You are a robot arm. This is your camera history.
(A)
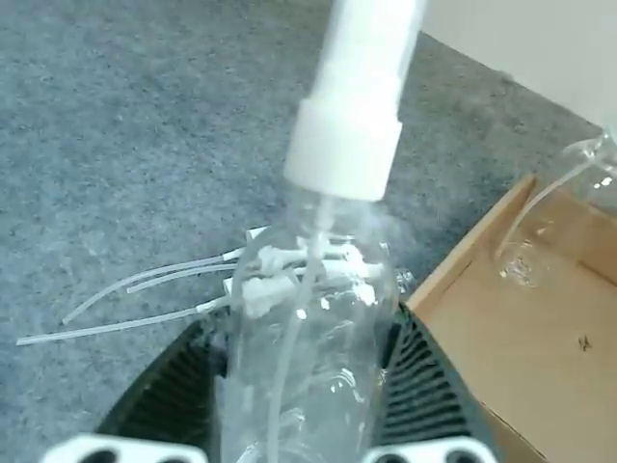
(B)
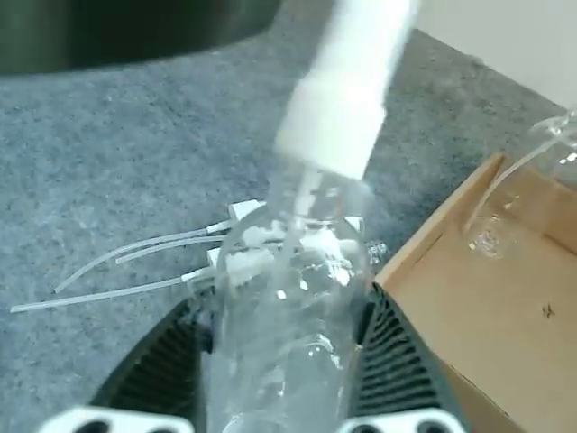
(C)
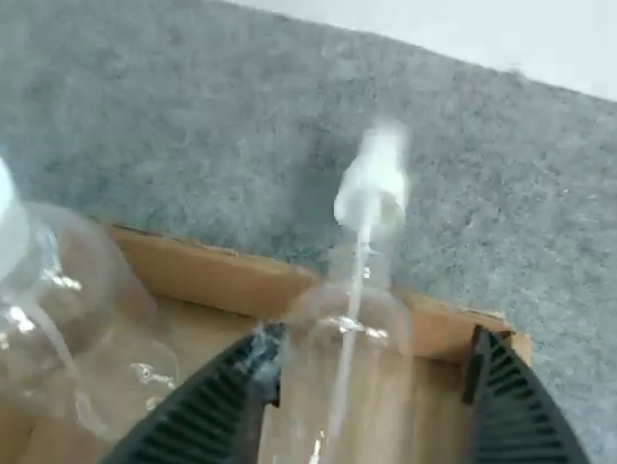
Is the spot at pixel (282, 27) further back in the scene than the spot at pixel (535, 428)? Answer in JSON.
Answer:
{"answer": true}
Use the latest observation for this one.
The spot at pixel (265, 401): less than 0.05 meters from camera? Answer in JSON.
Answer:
{"answer": false}
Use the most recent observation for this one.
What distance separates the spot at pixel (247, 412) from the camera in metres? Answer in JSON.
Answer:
{"answer_m": 0.098}
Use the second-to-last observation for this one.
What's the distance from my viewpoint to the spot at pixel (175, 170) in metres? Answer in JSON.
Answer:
{"answer_m": 0.295}
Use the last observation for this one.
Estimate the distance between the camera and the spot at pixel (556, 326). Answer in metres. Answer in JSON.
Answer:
{"answer_m": 0.191}
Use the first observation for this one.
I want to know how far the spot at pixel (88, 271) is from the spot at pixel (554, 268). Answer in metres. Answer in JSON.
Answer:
{"answer_m": 0.288}
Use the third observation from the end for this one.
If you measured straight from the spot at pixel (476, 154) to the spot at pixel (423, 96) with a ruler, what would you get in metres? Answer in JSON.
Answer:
{"answer_m": 0.080}
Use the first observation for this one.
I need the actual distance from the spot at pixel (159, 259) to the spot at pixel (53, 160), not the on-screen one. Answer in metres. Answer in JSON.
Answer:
{"answer_m": 0.120}
